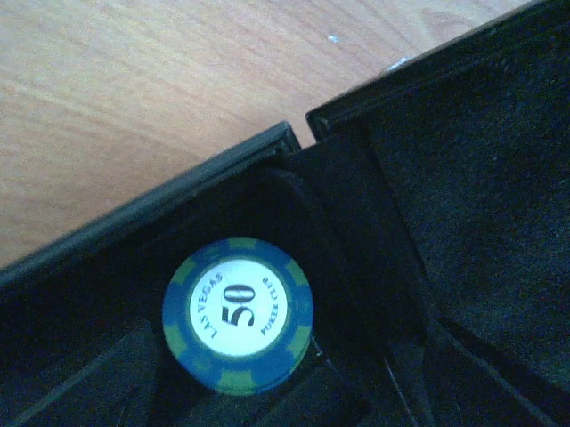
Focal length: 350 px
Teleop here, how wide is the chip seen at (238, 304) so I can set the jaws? ~1.5in
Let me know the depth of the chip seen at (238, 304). ~3.6in
